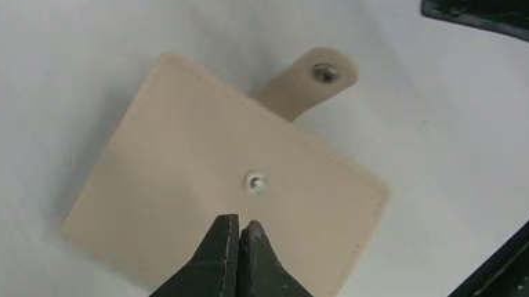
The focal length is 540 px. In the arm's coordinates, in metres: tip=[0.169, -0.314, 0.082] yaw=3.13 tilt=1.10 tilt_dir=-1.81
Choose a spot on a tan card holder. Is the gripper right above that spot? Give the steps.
Tan card holder: at (196, 151)
Going straight down, the gripper lands at: (181, 241)
Error right in the picture ≈ 0.005 m
Error up in the picture ≈ 0.033 m
Picture right, in the arm's axes = (cos(yaw), sin(yaw)) = (cos(3.13), sin(3.13)) = (-1.000, 0.012)
Picture up, in the arm's axes = (-sin(yaw), cos(yaw)) = (-0.012, -1.000)
Move = error right × picture right + error up × picture up = 0.005 × (-1.000, 0.012) + 0.033 × (-0.012, -1.000) = (-0.005, -0.033) m
Goal = tip + move = (0.169, -0.314) + (-0.005, -0.033) = (0.164, -0.347) m
Length of the move = √((-0.005)² + (-0.033)²) = 0.033 m
Lined up (within 0.02 m)? 0.033 ≥ 0.02, so no
